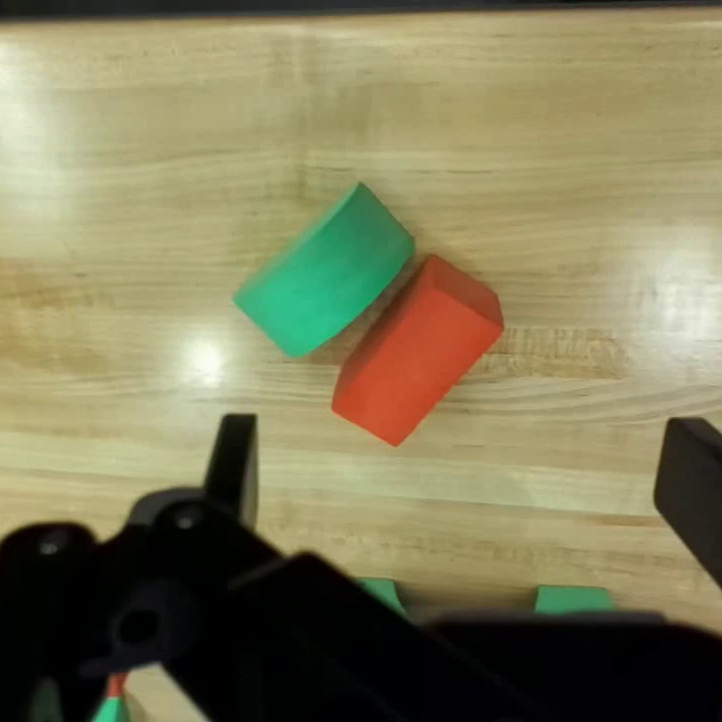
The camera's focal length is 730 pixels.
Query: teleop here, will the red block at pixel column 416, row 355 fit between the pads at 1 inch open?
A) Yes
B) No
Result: B) No
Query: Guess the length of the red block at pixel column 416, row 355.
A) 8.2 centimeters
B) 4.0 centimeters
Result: A) 8.2 centimeters
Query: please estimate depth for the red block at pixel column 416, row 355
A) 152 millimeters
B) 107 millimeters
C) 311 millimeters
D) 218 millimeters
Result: C) 311 millimeters
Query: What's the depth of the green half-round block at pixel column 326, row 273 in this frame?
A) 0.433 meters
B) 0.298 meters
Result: B) 0.298 meters
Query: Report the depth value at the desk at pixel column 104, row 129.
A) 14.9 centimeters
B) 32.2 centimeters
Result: B) 32.2 centimeters
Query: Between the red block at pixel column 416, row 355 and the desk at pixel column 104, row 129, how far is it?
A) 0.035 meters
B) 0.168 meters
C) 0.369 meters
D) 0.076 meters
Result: B) 0.168 meters
